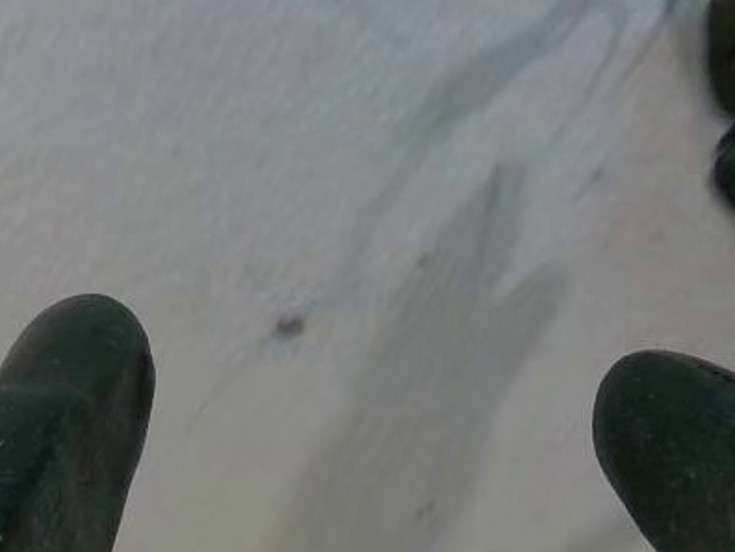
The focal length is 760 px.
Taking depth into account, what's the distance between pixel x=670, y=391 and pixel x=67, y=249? 6.3 inches
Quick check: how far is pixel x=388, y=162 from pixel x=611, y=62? 2.3 inches
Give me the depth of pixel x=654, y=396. 3.7 inches
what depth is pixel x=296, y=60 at 7.1 inches
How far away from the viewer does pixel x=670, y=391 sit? 3.6 inches
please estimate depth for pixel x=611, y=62 7.3 inches
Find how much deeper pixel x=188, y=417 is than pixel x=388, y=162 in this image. 1.1 inches
